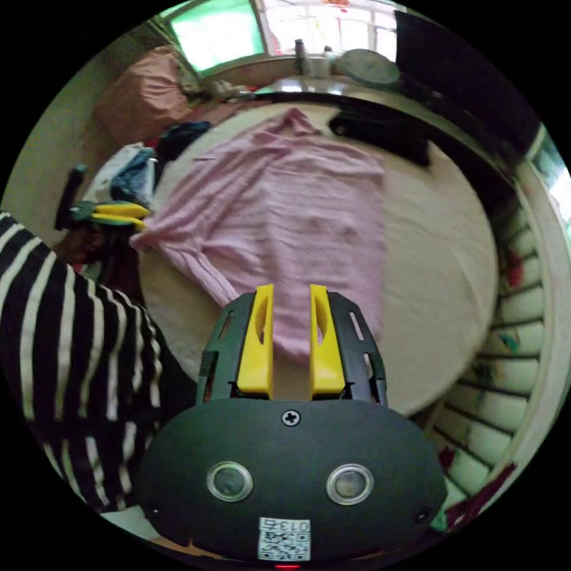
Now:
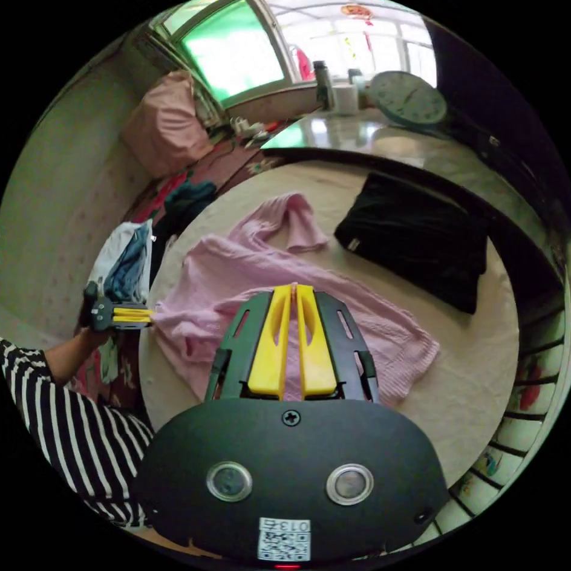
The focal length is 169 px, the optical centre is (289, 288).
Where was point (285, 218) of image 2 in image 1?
[286, 121]
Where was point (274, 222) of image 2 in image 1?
[279, 122]
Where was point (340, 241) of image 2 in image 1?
[330, 128]
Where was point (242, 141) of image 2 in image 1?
[224, 100]
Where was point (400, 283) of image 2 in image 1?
[378, 150]
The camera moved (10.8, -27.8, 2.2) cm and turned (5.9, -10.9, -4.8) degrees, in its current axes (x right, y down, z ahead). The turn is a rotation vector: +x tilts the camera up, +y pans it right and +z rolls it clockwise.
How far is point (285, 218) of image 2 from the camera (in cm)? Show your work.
Match in image 1: (286, 121)
Lens distortion: too large to triangulate
Estimated depth: about 37.1 cm
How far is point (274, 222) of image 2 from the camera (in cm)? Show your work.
Match in image 1: (279, 122)
Lens distortion: too large to triangulate
Estimated depth: about 36.8 cm
